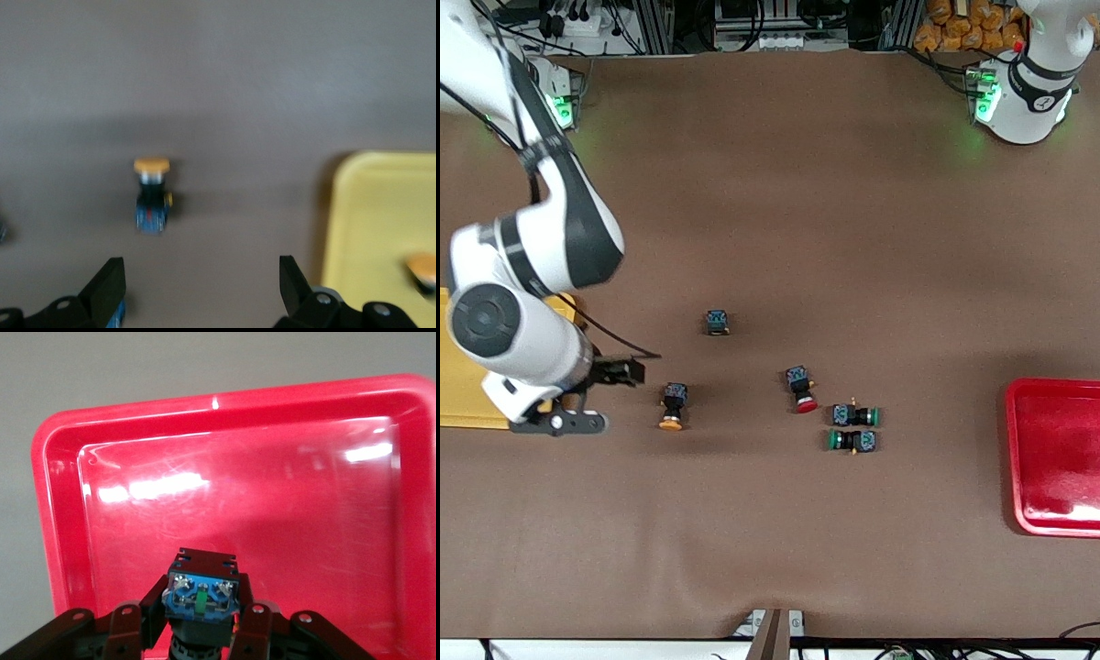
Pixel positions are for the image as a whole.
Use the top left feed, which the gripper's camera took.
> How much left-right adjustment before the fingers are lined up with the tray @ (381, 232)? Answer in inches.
8.2 in to the right
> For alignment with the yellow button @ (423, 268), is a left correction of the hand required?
No
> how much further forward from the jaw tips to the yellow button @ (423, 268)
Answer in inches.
About 5.2 in
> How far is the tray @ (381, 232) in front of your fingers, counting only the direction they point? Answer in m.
About 0.147 m
